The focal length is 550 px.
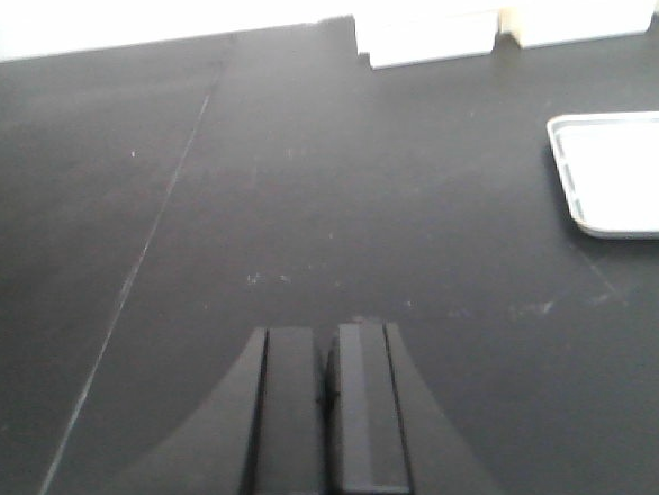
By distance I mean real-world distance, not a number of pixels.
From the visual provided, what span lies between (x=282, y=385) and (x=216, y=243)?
0.954 feet

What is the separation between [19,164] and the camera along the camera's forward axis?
52.4 centimetres

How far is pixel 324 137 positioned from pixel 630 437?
32.7cm

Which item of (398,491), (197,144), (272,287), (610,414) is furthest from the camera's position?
(197,144)

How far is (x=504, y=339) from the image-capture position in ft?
0.94

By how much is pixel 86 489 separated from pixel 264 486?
0.698 feet

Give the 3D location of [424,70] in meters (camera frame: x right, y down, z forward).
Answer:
(0.098, -0.183, 0.568)

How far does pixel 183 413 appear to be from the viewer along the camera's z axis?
0.28 meters

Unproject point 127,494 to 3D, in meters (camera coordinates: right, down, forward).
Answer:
(-0.025, 0.030, 0.070)

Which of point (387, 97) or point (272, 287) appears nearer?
point (272, 287)

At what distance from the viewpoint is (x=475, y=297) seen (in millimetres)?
312

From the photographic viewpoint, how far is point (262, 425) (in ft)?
0.31

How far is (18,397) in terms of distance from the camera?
11.82 inches

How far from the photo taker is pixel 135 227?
41.3cm

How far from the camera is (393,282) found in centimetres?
33.0

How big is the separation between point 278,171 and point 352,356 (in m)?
0.35

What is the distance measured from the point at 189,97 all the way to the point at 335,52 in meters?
0.18

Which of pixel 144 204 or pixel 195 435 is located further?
pixel 144 204

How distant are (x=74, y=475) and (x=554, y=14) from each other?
21.94 inches

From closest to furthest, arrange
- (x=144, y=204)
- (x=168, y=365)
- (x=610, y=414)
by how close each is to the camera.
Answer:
(x=610, y=414)
(x=168, y=365)
(x=144, y=204)

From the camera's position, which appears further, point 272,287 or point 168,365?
point 272,287

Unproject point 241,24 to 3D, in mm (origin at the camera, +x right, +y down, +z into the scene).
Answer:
(-123, -312, 765)

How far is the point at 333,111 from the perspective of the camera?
52.2 cm
